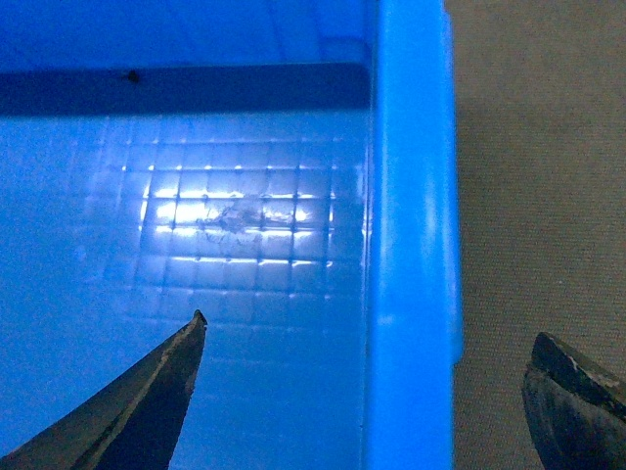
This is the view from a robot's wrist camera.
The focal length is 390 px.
**Question:** Camera distance of the point at (544, 132)? [cm]
**Answer:** 26.8 cm.

**Question:** distance camera the point at (494, 206)
[cm]
**Answer:** 25.8 cm.

**Question:** Which one's further back, the point at (25, 153) or the point at (506, 336)?
**Answer:** The point at (25, 153).

**Question:** Find the depth of the point at (486, 367). [cm]
**Answer:** 23.6 cm.

**Question:** If I'm looking through this camera, how far away is the point at (543, 198)? [cm]
**Answer:** 25.6 cm.

**Question:** Work out how far the point at (128, 288) is from the camera's viewpoint. [cm]
**Answer:** 26.0 cm.

